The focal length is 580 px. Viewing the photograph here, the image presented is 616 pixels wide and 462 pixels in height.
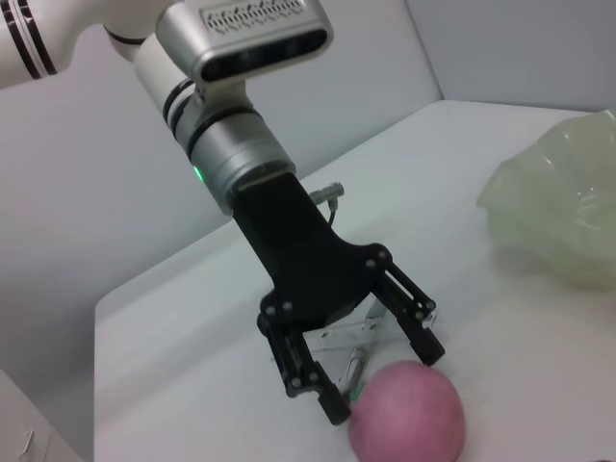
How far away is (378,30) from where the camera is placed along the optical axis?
0.86 metres

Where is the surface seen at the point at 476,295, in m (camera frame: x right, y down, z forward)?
(0.125, 0.048, 0.452)

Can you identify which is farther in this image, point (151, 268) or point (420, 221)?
point (151, 268)

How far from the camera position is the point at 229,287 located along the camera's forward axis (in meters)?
0.66

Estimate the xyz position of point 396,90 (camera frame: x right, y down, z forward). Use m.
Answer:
(0.125, -0.217, 0.895)

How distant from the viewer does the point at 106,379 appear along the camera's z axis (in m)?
0.60

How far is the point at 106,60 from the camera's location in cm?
75.9

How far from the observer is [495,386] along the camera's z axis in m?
0.37

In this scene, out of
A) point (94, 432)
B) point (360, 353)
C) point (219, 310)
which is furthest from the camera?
point (219, 310)

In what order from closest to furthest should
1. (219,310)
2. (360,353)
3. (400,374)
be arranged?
(400,374) → (360,353) → (219,310)

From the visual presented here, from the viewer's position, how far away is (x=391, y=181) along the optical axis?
2.372 ft

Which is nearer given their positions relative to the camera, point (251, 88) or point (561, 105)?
point (561, 105)

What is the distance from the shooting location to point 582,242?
0.44 metres

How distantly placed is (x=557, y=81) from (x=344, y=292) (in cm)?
46.6

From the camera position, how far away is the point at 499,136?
27.44 inches

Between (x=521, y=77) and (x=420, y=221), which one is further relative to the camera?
(x=521, y=77)

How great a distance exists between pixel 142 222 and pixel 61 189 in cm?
11.4

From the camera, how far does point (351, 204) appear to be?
0.71m

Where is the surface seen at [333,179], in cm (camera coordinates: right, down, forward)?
(2.7, -7.5, 81.8)

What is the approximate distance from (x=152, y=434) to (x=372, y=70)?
0.61 metres

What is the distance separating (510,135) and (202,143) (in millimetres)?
443

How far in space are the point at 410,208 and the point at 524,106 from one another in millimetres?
234

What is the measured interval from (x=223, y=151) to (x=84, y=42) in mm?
498
